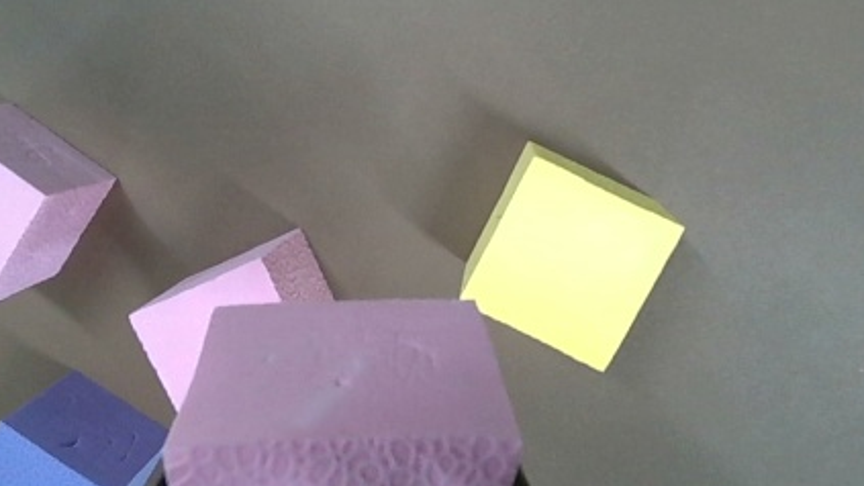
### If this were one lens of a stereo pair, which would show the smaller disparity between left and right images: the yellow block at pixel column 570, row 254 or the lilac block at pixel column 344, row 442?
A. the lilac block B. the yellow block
B

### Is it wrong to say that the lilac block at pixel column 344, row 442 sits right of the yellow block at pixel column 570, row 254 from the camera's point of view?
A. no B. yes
B

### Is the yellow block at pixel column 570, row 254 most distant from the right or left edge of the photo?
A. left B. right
A

